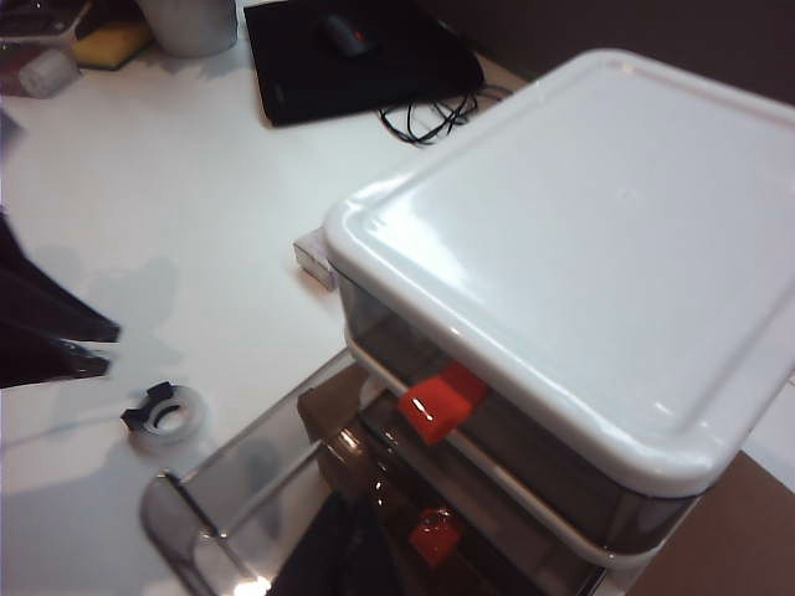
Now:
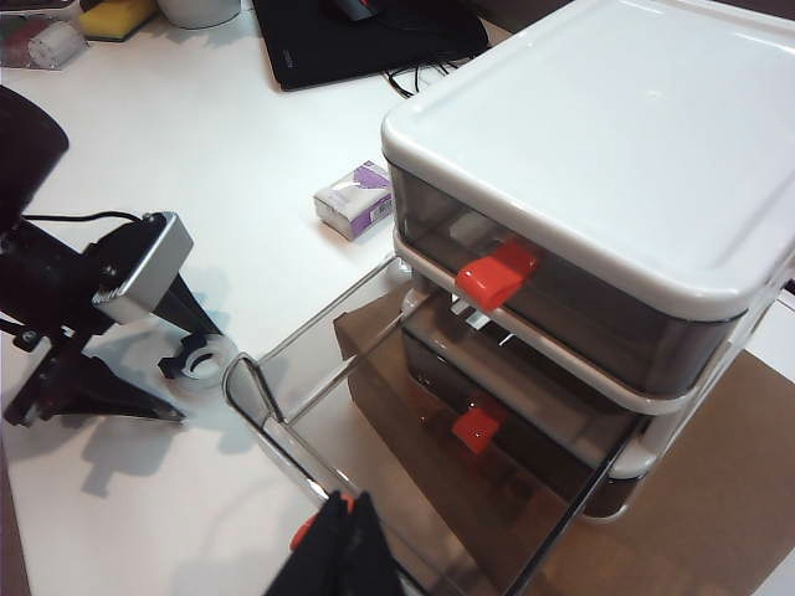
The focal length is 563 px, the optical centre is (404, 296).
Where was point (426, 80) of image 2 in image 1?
[419, 118]
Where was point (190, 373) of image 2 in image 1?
[152, 428]
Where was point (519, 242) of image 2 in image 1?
[467, 368]
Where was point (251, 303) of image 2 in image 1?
[222, 356]
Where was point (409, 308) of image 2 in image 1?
[366, 400]
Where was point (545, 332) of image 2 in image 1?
[499, 461]
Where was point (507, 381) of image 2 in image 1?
[466, 493]
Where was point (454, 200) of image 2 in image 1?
[396, 313]
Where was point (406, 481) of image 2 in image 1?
hidden
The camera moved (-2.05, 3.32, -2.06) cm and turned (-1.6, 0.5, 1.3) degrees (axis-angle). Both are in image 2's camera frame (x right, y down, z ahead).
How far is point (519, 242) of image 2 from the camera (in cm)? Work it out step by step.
Same point in image 1: (467, 368)
Lens distortion: small
With the camera's turn undone = (467, 368) rotated by (1.6, -0.5, -1.3) degrees = (463, 351)
Shift in y = 351 - 242 = 109 px
Pixels from centre = 351 - 296 = 55 px
Depth = (focal length * move down - pixels from centre * move ahead) / shift = (563 * 3.32 - 55 * (-2.06)) / 109 = (1869.16 - (-113.3)) / 109 = 1982.46 / 109 = 18.2 cm
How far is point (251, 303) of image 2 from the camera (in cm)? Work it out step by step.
Same point in image 1: (222, 356)
Lens distortion: small
With the camera's turn undone = (222, 356) rotated by (1.6, -0.5, -1.3) degrees = (218, 344)
Shift in y = 344 - 303 = 41 px
Pixels from centre = 344 - 296 = 48 px
Depth = (focal length * move down - pixels from centre * move ahead) / shift = (563 * 3.32 - 48 * (-2.06)) / 41 = (1869.16 - (-98.88)) / 41 = 1968.04 / 41 = 48.0 cm
